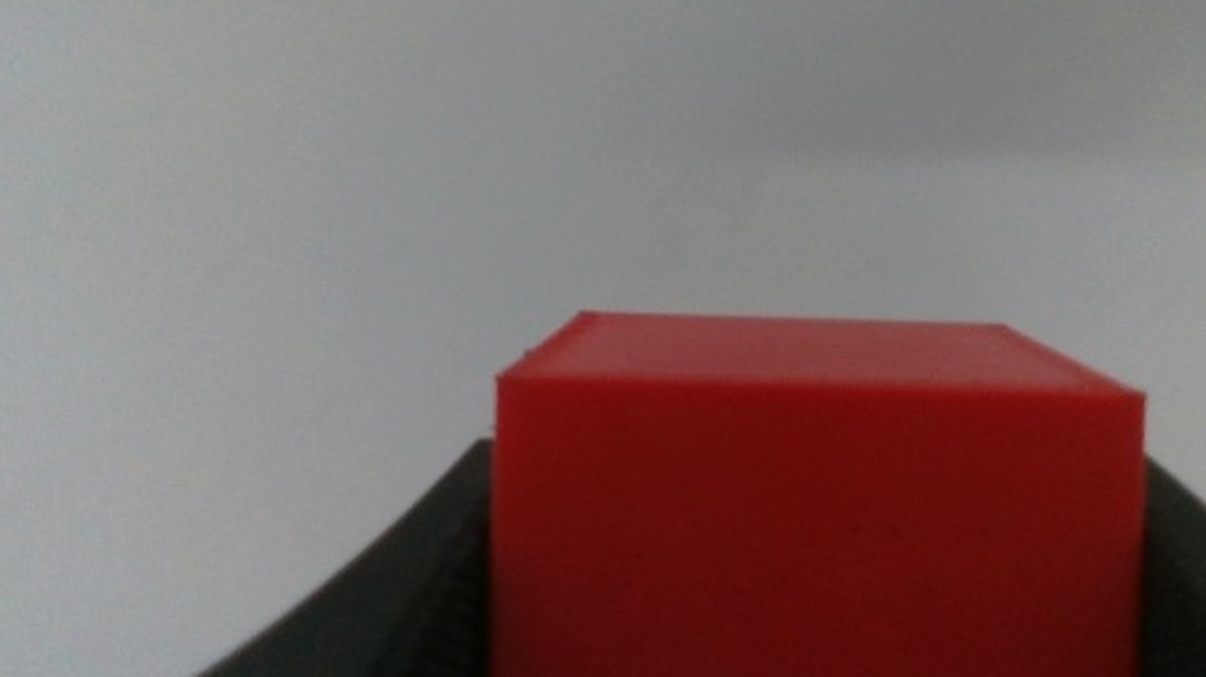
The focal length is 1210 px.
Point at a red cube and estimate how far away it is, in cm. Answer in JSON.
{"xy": [816, 501], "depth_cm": 9.7}
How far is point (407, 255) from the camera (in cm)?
21.8
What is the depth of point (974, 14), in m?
0.23
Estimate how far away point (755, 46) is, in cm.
22.5
